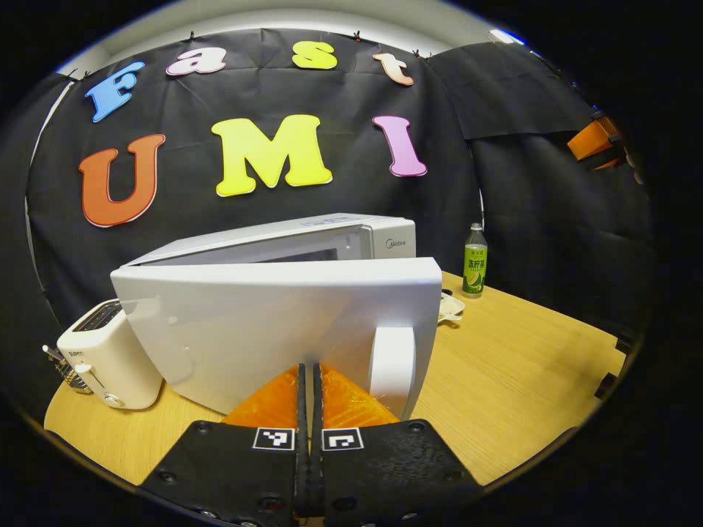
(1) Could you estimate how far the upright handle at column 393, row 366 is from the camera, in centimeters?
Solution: Roughly 11.1 centimeters.
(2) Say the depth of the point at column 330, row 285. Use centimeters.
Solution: About 12.5 centimeters.
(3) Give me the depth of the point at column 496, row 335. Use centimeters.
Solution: The point at column 496, row 335 sits about 39.9 centimeters away.
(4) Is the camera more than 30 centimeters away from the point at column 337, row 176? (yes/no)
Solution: yes
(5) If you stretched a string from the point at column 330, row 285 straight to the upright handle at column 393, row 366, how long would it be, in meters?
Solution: 0.060 meters
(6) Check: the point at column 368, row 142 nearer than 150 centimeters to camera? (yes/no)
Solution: yes
